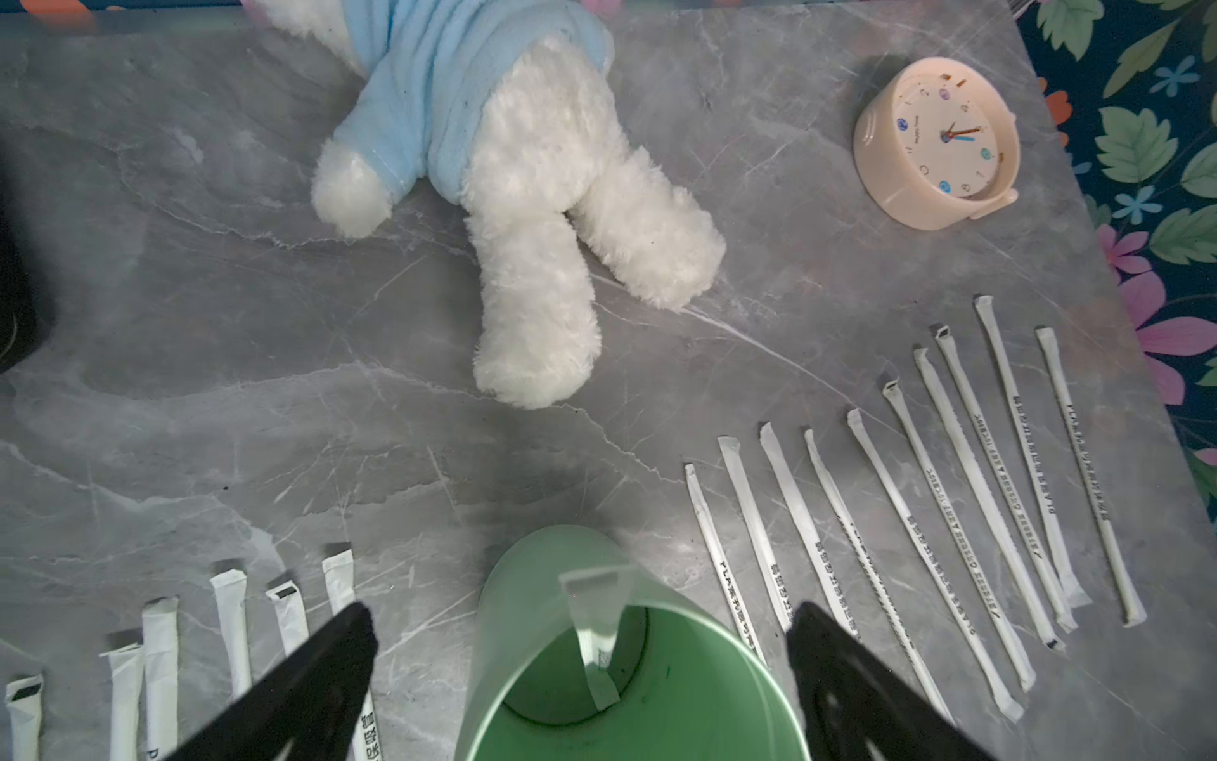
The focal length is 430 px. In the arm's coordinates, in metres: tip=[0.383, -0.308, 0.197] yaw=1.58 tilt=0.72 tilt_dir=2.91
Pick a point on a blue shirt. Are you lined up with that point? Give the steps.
Blue shirt: pixel (437, 51)
Spot straight below the gripper: (531, 539)
Error right in the picture ≈ -0.057 m
Error up in the picture ≈ 0.214 m
Picture right, in the arm's axes = (cos(yaw), sin(yaw)) = (cos(1.58), sin(1.58)) = (-0.009, 1.000)
Picture up, in the arm's axes = (-sin(yaw), cos(yaw)) = (-1.000, -0.009)
Move = error right × picture right + error up × picture up = -0.057 × (-0.009, 1.000) + 0.214 × (-1.000, -0.009) = (-0.213, -0.059) m
New position = tip + move = (0.383, -0.308) + (-0.213, -0.059) = (0.170, -0.367) m
Distance to move = √((-0.213)² + (-0.059)²) = 0.221 m
Lined up (within 0.02 m)? 0.221 ≥ 0.02, so no
